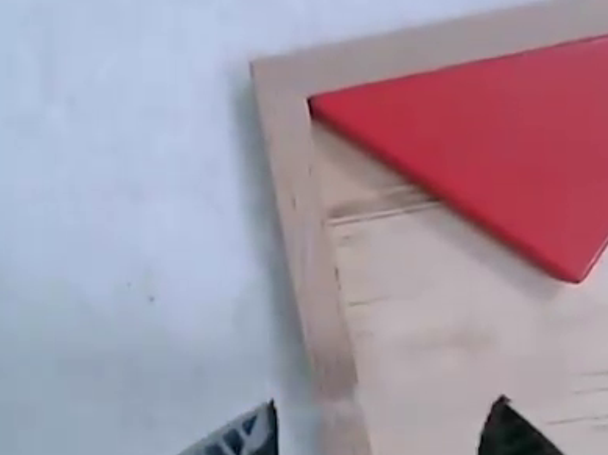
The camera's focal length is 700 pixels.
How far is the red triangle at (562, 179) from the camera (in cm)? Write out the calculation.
True size ≈ 4.8 cm
Edge pixels: (536, 50), (583, 278)
Size in pixels = √((583 - 536)² + (278 - 50)²) = 233 px
Depth = focal length · true size / size in pixels = 700 · 4.8 / 233 = 14.4 cm
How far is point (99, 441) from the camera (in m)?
0.157
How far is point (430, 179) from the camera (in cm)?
14.6
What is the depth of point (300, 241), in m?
0.144
